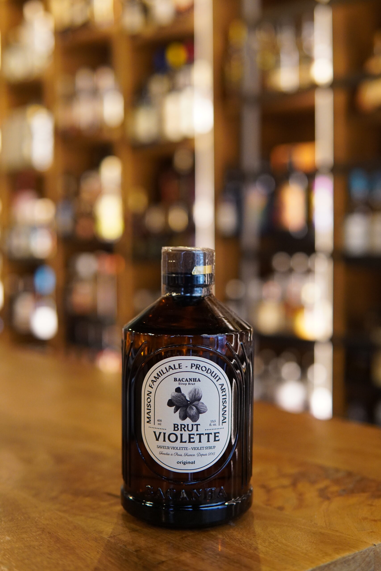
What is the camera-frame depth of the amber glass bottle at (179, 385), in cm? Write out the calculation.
Edges: (190, 248), (186, 526)
Actual size across the view ≈ 16.7 cm
Size in pixels = √((190 − 186)² + (526 − 248)²) = 278 px
Focal length ≈ 710 px
Distance from the camera = focal length × actual size ÷ size in pixels = 710 × 16.7 ÷ 278 = 42.7 cm
